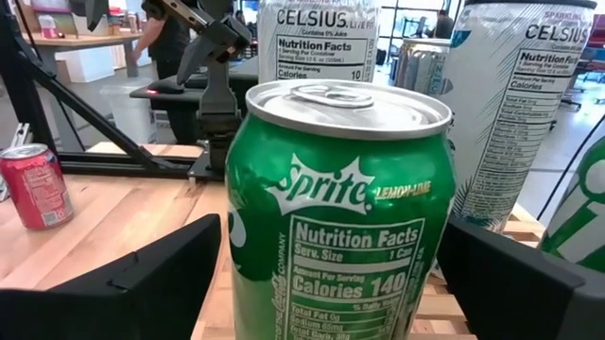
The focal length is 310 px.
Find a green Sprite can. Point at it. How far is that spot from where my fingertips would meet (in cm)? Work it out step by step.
Where the fingertips would meet: pixel (328, 223), depth ≈ 10.9 cm
Green Sprite can: pixel (340, 208), depth ≈ 6.7 cm
Ahead = object depth - fingertip depth = 6.7 - 10.9 = -4.2 cm
Right of the fingertips ≈ -0.1 cm
Down from the fingertips ≈ -1.0 cm
Total distance = √(ahead² + right² + down²) = √((-4.2)² + (-0.1)² + (-1.0)²) = 4.3 cm
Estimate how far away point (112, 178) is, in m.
0.632
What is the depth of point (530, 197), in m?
2.430
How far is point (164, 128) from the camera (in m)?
3.249
